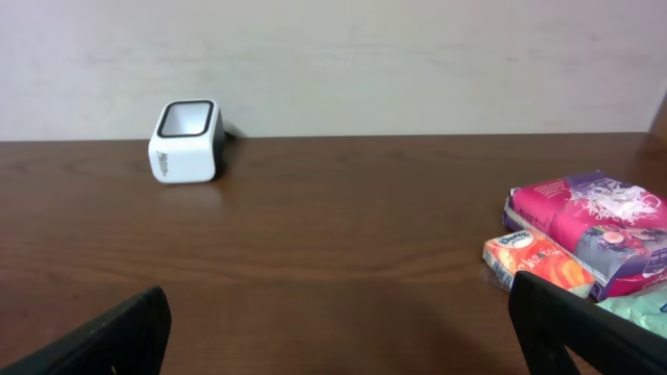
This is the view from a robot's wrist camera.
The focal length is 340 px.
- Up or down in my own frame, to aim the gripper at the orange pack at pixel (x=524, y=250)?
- down
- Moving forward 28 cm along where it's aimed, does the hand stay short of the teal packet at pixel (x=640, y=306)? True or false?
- false
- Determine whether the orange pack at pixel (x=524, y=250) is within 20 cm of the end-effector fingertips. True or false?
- false
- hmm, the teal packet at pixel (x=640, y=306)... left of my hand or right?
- right
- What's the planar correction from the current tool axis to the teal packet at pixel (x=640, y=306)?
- 24.2 cm right / 12.4 cm down
